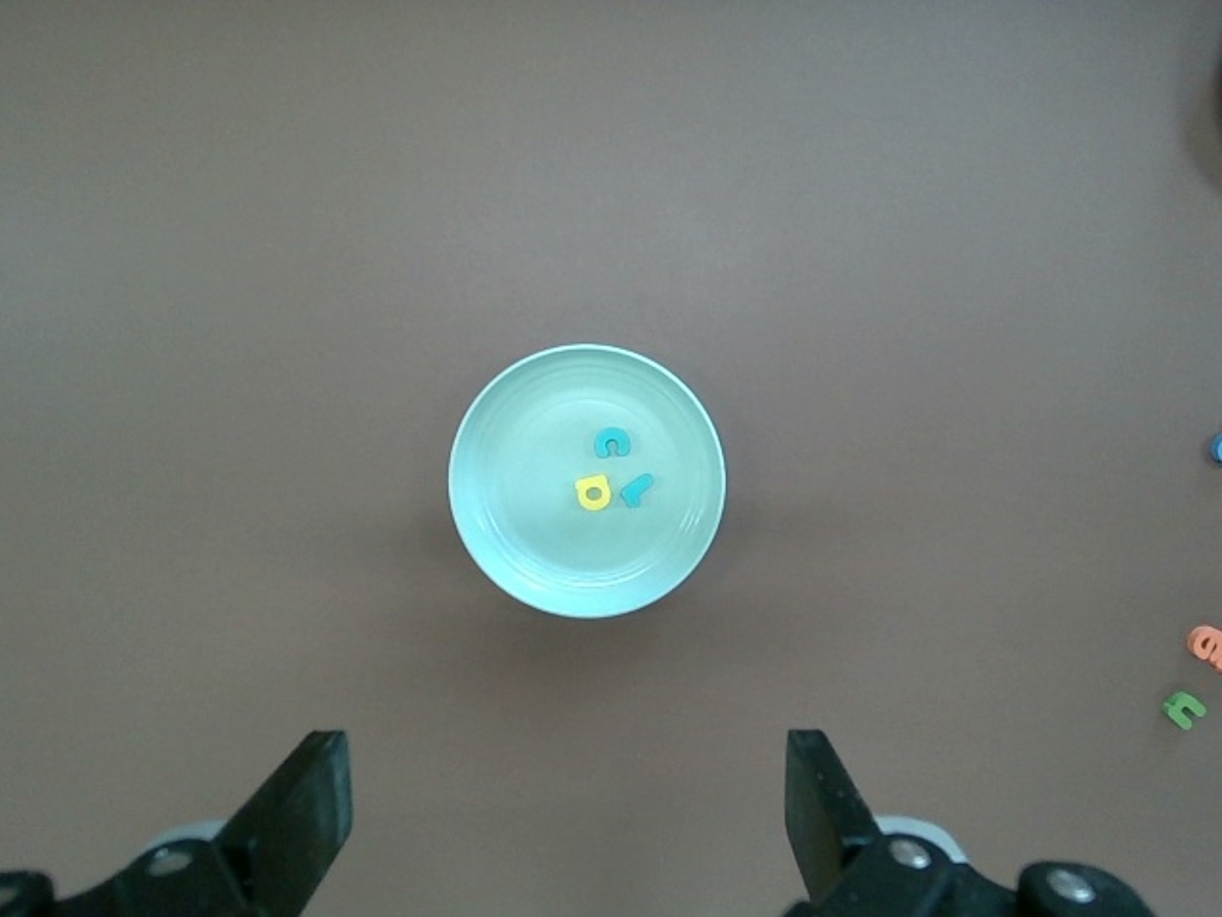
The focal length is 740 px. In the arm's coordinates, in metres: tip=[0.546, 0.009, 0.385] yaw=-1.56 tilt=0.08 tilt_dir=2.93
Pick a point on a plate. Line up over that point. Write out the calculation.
Plate: at (592, 415)
Going straight down, the gripper lands at: (612, 461)
Offset right in the picture ≈ -0.014 m
Offset up in the picture ≈ 0.035 m
Picture right, in the arm's axes = (cos(yaw), sin(yaw)) = (cos(-1.56), sin(-1.56)) = (0.011, -1.000)
Picture up, in the arm's axes = (-sin(yaw), cos(yaw)) = (1.000, 0.011)
Move = offset right × picture right + offset up × picture up = -0.014 × (0.011, -1.000) + 0.035 × (1.000, 0.011) = (0.035, 0.014) m
Target = tip + move = (0.546, 0.009) + (0.035, 0.014) = (0.581, 0.023) m
Distance to move = √(0.035² + 0.014²) = 0.038 m
Lined up before moving (within 0.02 m)? 0.038 ≥ 0.02, so no
